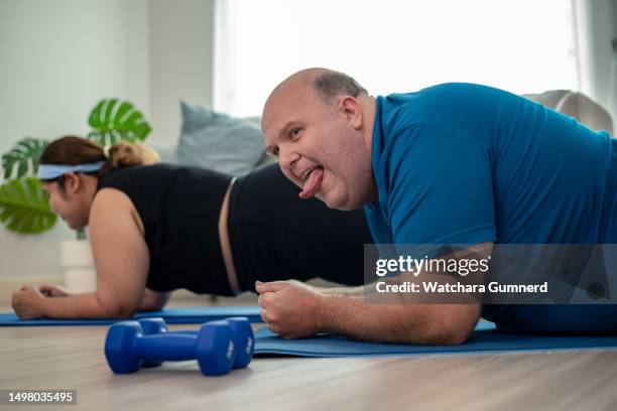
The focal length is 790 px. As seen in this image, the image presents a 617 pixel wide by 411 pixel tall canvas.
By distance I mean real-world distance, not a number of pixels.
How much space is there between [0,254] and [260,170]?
2736 millimetres

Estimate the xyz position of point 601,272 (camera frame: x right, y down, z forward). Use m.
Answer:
(0.53, 0.12, 1.43)

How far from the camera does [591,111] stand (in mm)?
3551

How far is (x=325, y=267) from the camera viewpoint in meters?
2.19

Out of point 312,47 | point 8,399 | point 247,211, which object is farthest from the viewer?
point 312,47

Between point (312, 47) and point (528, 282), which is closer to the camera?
point (528, 282)

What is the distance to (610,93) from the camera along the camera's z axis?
4.50 m

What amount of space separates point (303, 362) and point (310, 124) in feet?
1.50

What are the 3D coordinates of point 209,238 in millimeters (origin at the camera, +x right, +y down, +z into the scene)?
(-296, 98, 2350)

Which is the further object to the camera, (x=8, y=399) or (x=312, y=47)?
(x=312, y=47)

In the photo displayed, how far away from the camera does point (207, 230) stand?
2352 mm

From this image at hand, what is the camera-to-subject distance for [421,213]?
51.3 inches

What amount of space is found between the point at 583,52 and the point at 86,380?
13.3ft

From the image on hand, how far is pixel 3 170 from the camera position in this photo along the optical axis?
14.4 feet

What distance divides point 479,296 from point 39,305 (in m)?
1.75

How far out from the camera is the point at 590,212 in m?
1.40

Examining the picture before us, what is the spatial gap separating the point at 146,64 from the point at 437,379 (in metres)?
4.93

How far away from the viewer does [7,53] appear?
446 centimetres

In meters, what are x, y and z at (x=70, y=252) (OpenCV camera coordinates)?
(-1.14, 0.22, 3.76)

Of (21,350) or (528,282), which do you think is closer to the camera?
(528,282)

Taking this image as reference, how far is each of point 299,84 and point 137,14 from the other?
4380 mm

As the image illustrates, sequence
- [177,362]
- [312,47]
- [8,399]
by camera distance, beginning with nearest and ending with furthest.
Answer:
1. [8,399]
2. [177,362]
3. [312,47]

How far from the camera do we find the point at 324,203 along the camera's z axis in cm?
210
